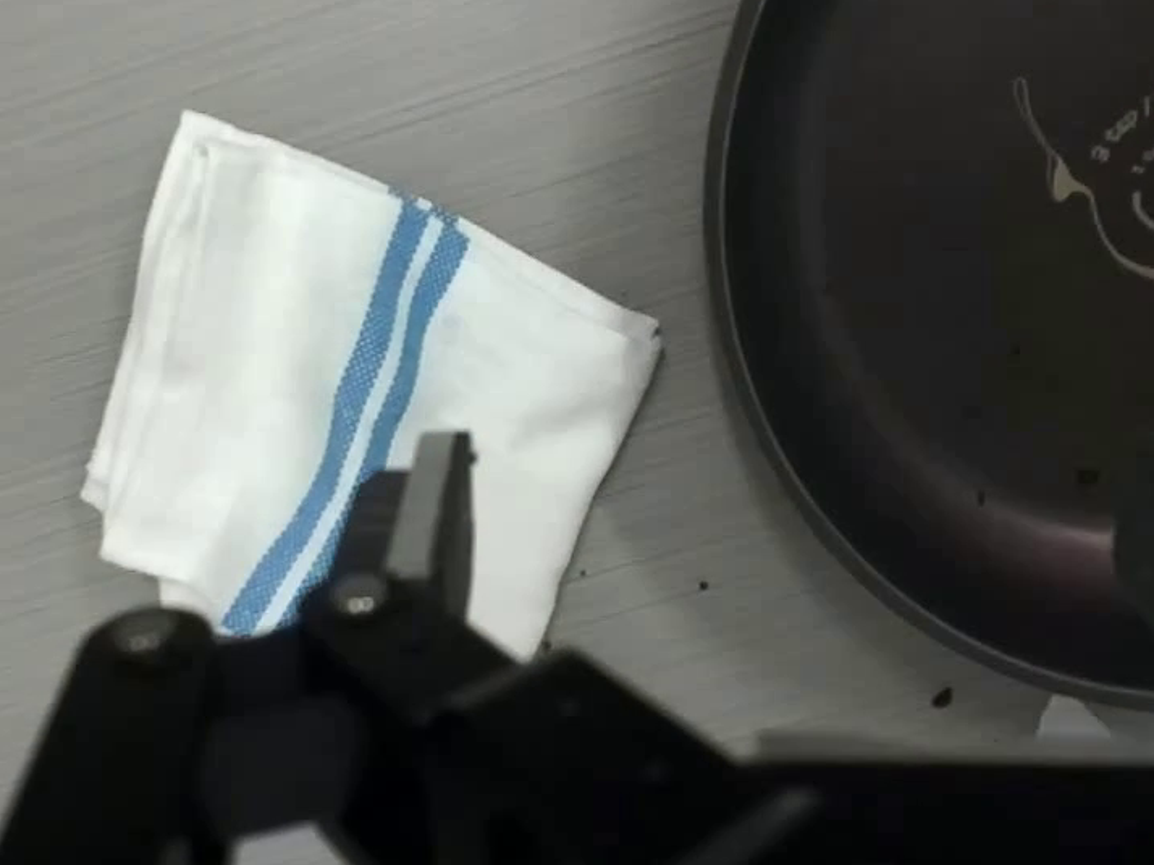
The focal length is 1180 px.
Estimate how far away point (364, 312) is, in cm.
37.6
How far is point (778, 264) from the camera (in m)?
0.374
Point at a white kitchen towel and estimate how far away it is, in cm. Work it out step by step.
Pixel: (348, 327)
Edges: (126, 336), (582, 519)
Span in the image = sqrt((582 - 126)^2 + (519 - 336)^2) = 491 px
Real span: about 16.3 cm
Distance from the camera = focal length * real span / span in the image = 1180 * 16.3 / 491 = 39.2 cm
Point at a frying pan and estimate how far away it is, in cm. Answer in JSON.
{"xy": [1153, 177], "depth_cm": 37.9}
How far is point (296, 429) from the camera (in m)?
0.381
